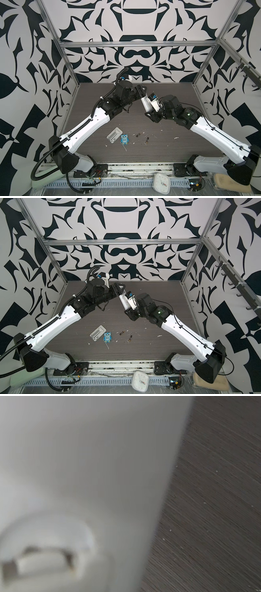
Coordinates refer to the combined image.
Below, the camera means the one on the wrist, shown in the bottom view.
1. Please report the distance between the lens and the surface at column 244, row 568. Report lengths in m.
Close to 0.396 metres.
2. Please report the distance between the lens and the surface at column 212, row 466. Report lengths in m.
Close to 0.425 metres.
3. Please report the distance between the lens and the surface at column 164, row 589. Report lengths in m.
Close to 0.363 metres.
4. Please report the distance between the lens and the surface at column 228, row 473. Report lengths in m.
Close to 0.428 metres.
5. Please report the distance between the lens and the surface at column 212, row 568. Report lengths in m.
Close to 0.386 metres.
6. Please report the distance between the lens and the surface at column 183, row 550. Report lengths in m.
Close to 0.383 metres.
